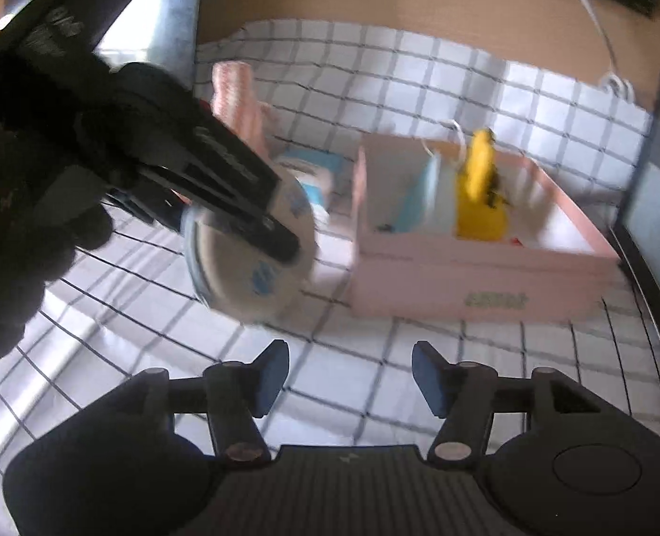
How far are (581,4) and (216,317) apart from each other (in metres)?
0.496

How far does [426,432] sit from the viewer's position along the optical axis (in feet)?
0.537

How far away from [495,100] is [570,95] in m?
0.094

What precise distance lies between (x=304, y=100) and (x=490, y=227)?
0.874ft

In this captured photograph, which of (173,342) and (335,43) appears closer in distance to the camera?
(173,342)

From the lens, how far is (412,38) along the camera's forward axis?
0.363 meters

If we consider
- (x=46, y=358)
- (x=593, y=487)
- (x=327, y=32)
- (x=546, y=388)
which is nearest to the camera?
(x=593, y=487)

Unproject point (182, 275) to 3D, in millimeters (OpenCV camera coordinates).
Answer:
(-107, 6, 246)

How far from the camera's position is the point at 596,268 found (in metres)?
0.203

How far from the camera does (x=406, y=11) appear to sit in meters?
0.350

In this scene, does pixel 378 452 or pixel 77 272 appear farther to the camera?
pixel 77 272

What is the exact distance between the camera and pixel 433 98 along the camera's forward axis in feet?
1.241

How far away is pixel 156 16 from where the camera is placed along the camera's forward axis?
1.042 feet

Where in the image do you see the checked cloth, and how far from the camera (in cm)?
(391, 370), 19.4 cm

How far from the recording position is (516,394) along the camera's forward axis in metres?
0.074

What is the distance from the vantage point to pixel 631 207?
1.010 feet

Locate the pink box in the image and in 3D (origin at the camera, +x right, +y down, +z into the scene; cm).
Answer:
[461, 277], at (8.3, 0.6, 21.7)

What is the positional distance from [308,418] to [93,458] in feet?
0.430

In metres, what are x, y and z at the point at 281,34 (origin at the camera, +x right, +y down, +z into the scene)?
(-0.069, -0.316, 0.413)
